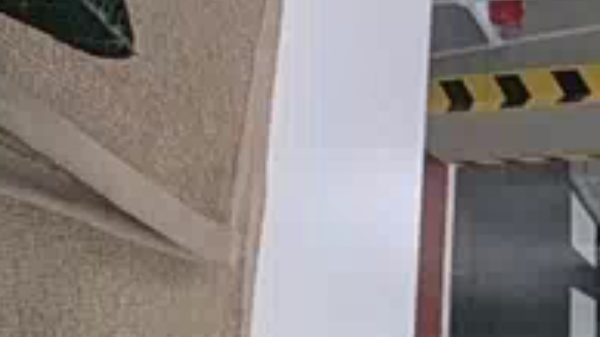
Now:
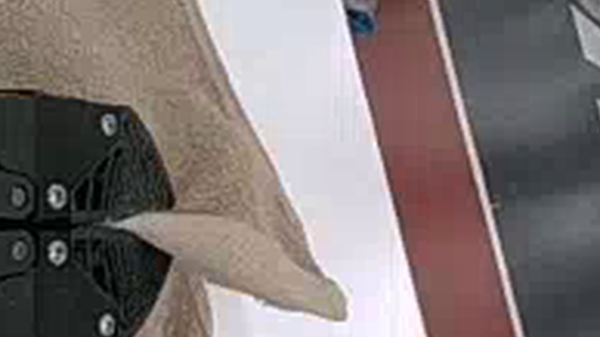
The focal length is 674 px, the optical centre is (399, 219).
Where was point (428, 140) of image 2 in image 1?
hidden
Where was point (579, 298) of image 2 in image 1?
out of view
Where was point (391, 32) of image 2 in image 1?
hidden
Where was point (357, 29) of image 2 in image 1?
hidden
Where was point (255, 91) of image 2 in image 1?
out of view
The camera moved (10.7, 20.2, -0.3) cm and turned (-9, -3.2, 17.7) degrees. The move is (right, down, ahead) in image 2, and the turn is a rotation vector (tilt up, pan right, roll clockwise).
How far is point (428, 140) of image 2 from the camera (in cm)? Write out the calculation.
Same point in image 1: hidden, so can't triangulate
Estimated depth ~ 281.2 cm
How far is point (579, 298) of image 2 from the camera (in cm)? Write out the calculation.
Same point in image 1: out of view, so can't triangulate
Estimated depth ~ 423.8 cm
